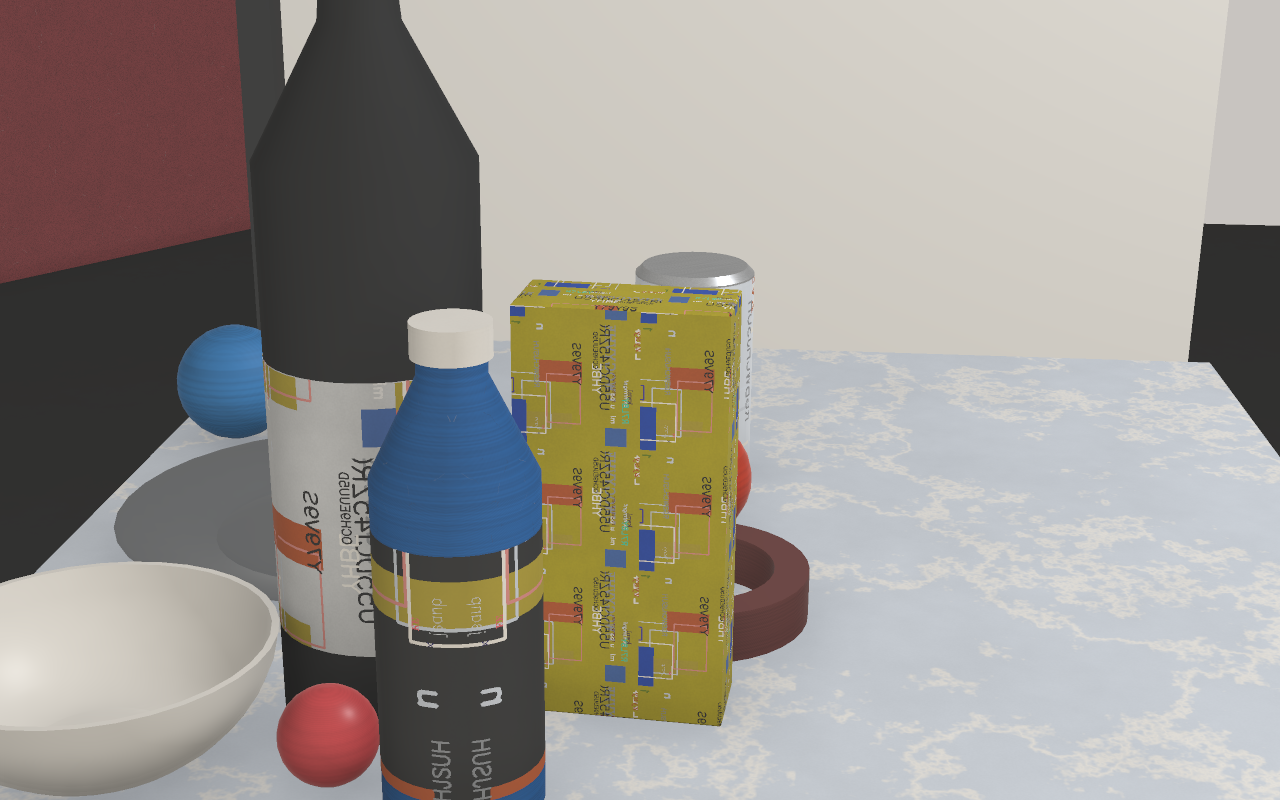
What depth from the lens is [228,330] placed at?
3.370ft

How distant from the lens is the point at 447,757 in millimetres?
634

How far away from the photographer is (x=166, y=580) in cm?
75.2

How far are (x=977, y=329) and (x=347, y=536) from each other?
752 mm

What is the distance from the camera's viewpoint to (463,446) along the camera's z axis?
60.5 centimetres

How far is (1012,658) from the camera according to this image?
0.79m

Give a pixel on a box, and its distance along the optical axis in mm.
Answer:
[633, 491], 697 mm

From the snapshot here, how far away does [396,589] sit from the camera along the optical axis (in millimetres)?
619

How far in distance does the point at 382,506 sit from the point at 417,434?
2.9 cm

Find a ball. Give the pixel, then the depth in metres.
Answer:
(328, 735), 0.658 metres

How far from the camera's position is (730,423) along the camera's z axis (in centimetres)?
68.8

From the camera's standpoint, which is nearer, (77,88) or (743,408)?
(743,408)

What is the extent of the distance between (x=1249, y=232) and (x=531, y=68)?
431.1cm

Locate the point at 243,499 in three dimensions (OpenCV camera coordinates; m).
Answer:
(-0.215, 0.054, 0.943)

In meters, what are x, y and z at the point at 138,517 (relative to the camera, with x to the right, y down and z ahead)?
(-0.257, 0.060, 0.894)

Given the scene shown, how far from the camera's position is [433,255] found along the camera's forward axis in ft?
2.15

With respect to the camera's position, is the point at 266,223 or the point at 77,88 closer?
the point at 266,223

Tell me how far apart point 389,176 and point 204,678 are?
0.24 meters

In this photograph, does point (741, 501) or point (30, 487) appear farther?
point (30, 487)
